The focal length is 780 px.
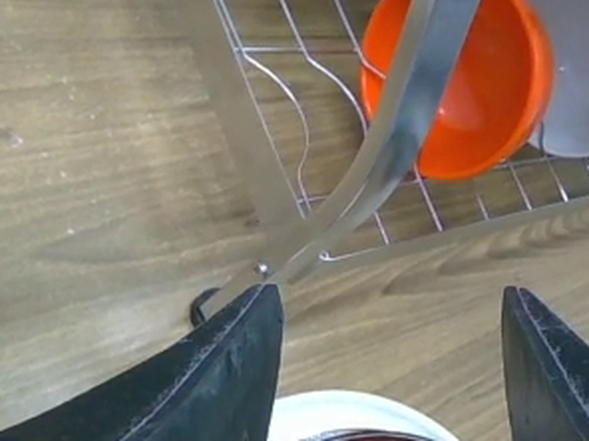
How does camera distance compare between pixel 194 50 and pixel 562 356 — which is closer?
pixel 562 356

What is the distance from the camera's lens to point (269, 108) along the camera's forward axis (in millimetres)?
441

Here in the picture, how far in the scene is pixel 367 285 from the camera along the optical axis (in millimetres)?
426

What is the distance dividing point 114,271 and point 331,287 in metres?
0.112

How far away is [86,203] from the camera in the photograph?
0.367m

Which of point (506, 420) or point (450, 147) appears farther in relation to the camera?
point (506, 420)

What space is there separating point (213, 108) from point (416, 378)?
18.0 cm

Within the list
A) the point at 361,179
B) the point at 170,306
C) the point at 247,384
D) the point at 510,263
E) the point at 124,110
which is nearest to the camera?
the point at 247,384

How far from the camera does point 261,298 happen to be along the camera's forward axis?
138 millimetres

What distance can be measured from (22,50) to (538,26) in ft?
0.792

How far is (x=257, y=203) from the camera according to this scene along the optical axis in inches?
15.79

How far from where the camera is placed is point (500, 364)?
44.9 centimetres

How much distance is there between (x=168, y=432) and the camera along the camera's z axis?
0.086m

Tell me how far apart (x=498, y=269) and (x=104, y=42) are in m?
0.263

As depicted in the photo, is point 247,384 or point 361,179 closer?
point 247,384

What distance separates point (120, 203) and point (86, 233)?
0.022 metres

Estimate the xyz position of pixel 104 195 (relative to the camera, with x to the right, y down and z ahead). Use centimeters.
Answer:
(-8.5, -1.2, 37.3)

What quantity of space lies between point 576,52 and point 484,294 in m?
0.156

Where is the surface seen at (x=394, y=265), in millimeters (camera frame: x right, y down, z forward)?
(58, 25, 441)

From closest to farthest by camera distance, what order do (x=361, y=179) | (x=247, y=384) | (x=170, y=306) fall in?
(x=247, y=384)
(x=361, y=179)
(x=170, y=306)

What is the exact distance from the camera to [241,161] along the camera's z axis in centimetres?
40.5

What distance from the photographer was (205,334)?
119mm

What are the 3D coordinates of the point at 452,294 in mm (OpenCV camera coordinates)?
(93, 44, 453)
